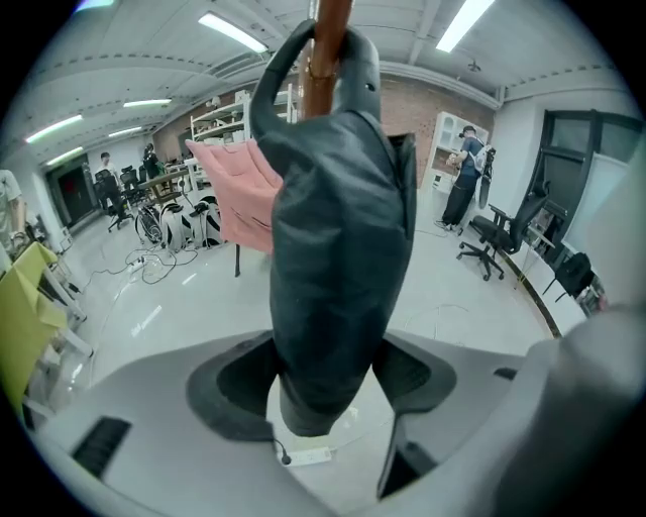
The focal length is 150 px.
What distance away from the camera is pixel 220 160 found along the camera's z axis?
63.6cm

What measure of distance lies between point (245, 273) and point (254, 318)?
37.8 cm

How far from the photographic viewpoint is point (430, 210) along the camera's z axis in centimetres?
215.9

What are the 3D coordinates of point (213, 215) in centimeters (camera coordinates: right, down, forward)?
(-92.3, -36.0, 107.9)

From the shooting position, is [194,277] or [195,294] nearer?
[195,294]

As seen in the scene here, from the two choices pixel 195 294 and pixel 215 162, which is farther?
pixel 195 294

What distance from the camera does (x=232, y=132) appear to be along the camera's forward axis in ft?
7.464

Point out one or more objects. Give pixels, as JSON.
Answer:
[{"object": "white power strip", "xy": [309, 457]}, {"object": "folded umbrella", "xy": [338, 252]}]

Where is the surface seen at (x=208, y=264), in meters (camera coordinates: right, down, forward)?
(-0.906, 0.042, 1.022)

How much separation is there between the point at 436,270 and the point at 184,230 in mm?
2307

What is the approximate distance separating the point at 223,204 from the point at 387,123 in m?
3.091

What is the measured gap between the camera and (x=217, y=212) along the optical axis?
3.651 feet

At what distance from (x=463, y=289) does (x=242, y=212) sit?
1.641 m

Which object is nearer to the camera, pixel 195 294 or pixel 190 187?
pixel 195 294

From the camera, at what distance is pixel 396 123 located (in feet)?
6.746

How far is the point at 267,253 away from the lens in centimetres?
117.1

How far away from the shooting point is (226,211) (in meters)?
0.682

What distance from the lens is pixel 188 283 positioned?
0.854m
